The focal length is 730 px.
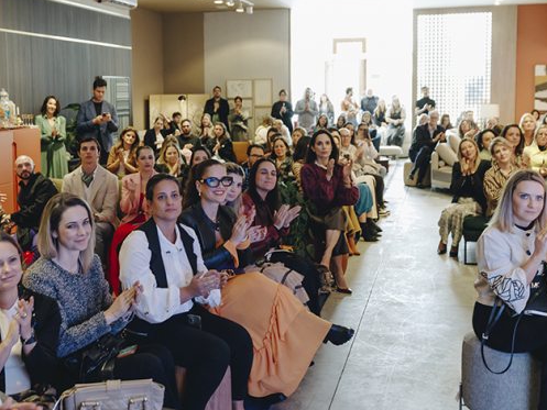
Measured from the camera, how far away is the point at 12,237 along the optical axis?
2.91 metres

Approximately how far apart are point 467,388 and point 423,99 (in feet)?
46.0

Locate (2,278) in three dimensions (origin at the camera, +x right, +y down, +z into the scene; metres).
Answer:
(-1.04, 0.29, 2.77)

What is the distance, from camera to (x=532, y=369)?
3.48m

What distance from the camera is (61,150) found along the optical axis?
1024cm

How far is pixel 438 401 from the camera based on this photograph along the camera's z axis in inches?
167

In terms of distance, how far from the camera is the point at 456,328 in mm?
5528

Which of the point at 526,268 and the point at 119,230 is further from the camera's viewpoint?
the point at 119,230

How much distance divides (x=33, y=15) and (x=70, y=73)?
1470 millimetres

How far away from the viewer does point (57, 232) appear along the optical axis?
3078 millimetres

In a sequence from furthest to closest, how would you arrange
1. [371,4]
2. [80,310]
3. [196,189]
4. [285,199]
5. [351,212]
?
[371,4], [351,212], [285,199], [196,189], [80,310]

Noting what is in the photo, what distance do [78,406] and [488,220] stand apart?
5.30 metres

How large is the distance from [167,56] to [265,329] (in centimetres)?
1440

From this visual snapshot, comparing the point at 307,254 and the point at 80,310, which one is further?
the point at 307,254

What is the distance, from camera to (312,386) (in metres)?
4.43

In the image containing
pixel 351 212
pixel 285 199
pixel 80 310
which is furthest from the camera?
pixel 351 212

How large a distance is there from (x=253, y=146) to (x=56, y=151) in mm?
3934

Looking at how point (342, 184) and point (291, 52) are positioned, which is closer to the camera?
point (342, 184)

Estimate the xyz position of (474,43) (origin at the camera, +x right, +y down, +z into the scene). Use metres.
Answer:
(4.67, -3.78, 17.28)

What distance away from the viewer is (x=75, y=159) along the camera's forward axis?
433 inches

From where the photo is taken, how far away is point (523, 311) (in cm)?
348

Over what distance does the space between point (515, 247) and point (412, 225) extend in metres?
6.11

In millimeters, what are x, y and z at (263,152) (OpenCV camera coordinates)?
(-105, -541, 7459)
